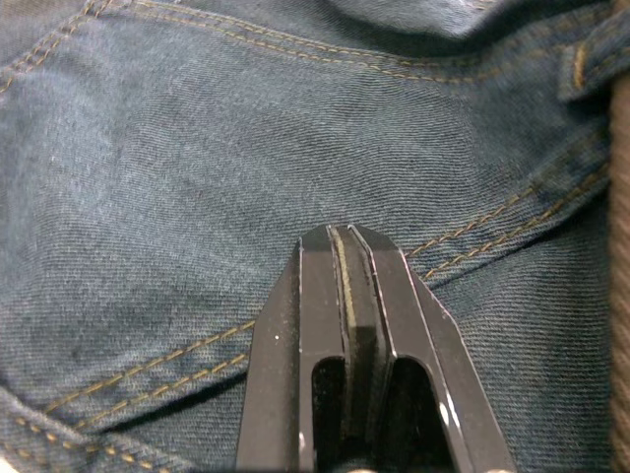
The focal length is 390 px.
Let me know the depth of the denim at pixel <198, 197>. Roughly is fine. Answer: approximately 4 in
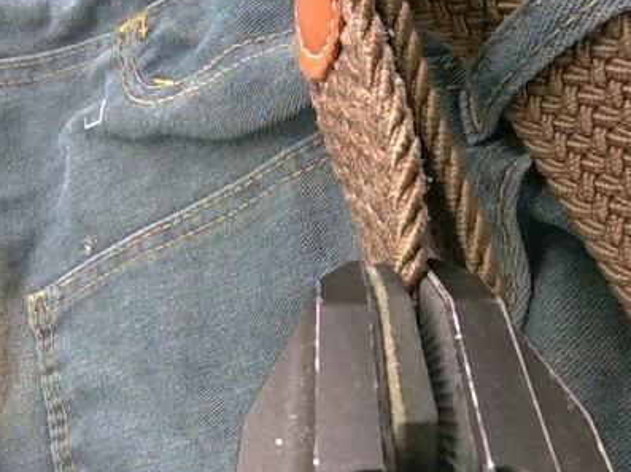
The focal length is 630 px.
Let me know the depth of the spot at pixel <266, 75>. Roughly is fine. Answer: approximately 7 in
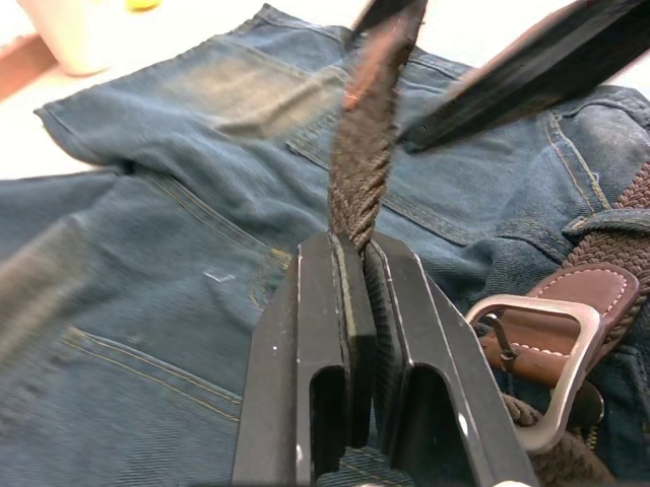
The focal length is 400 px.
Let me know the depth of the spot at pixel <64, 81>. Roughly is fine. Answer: approximately 18 in
